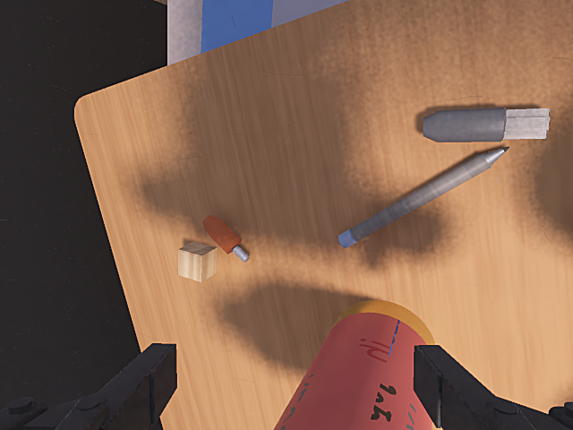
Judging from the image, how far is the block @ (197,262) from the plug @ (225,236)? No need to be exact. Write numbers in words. two centimetres
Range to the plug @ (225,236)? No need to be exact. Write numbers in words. twenty-two centimetres
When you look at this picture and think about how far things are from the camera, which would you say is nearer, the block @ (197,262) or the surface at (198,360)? the block @ (197,262)
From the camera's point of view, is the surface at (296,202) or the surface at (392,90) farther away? the surface at (296,202)
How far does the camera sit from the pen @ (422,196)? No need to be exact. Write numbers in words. eighteen centimetres
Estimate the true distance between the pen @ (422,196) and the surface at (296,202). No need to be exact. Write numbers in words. seven centimetres
